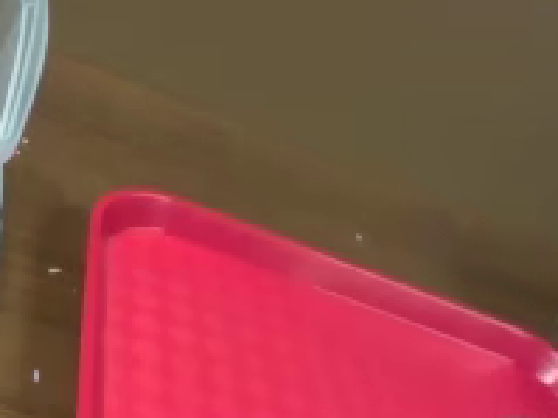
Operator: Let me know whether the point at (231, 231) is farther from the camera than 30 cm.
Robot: Yes
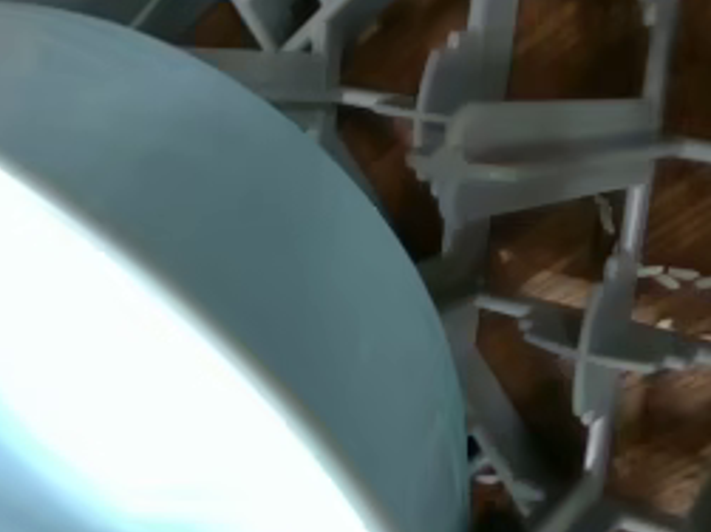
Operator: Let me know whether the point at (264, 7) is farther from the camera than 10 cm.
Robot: Yes
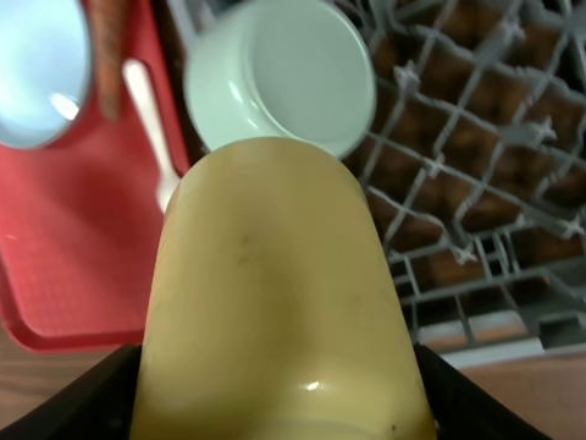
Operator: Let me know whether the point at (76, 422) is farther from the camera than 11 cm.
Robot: No
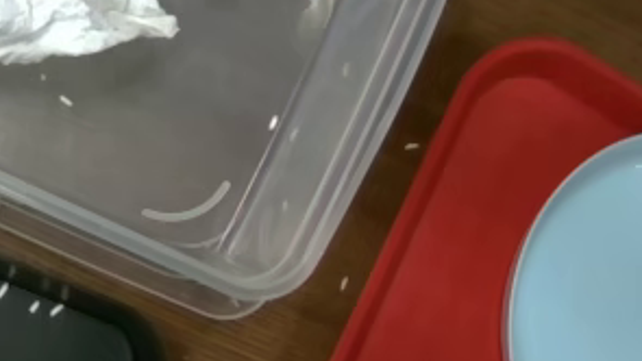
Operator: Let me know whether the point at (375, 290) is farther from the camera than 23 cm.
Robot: Yes
